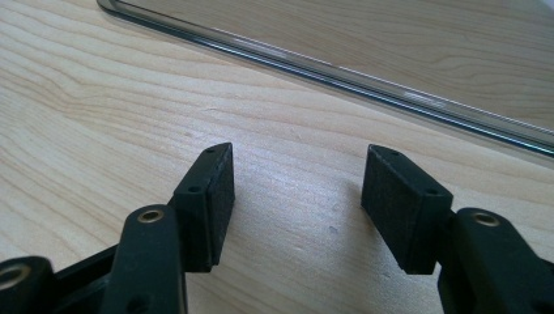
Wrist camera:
Operator: how far away is the bare wooden table at (131, 97) from pixel (494, 254)
Tell me briefly.
Robot: Roughly 14.2 cm.
Operator: camera to the bare wooden table at (131, 97) distance pls
Answer in a sentence.
Robot: It's roughly 13.2 cm from the lens.
Operator: From this vantage point, how far off is pixel (494, 254)? Tell me briefly.
Robot: Estimated at 5.1 cm.
